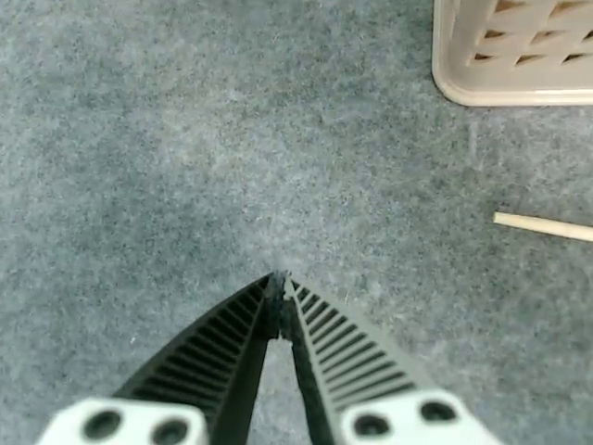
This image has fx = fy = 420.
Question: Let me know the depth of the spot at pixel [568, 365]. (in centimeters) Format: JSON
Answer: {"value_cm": 15.8}

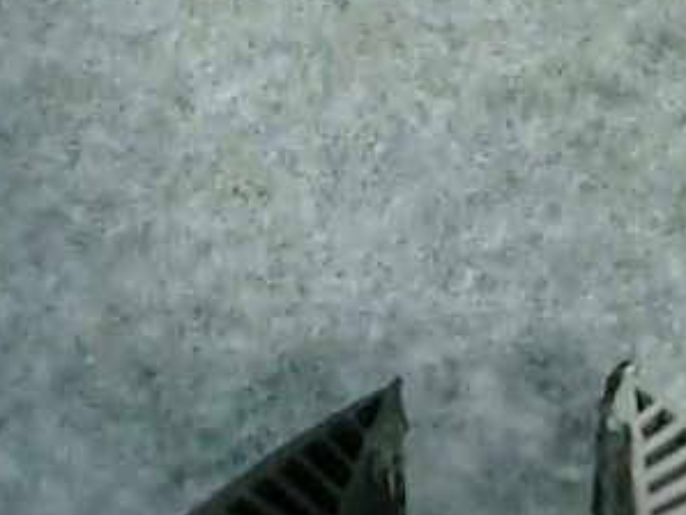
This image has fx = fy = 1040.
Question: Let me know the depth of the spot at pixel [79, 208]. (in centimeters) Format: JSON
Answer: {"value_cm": 15.7}

